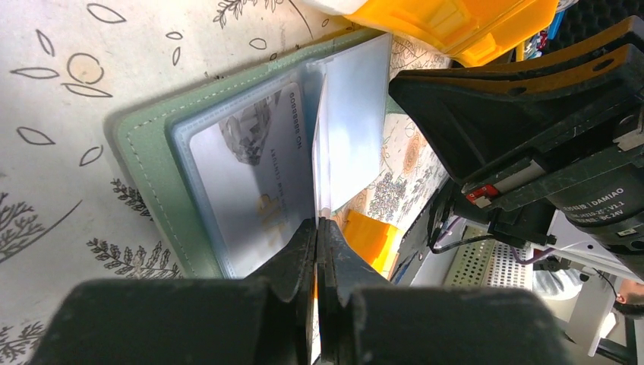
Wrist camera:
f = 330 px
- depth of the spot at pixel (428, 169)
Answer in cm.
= 38.5
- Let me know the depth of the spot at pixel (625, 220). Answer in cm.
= 16.0
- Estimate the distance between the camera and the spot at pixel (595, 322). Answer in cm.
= 92.0
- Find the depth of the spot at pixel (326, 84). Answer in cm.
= 14.9
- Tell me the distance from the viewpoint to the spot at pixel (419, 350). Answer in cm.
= 2.9
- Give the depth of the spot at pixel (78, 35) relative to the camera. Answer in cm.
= 7.5
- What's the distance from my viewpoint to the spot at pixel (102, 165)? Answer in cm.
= 8.7
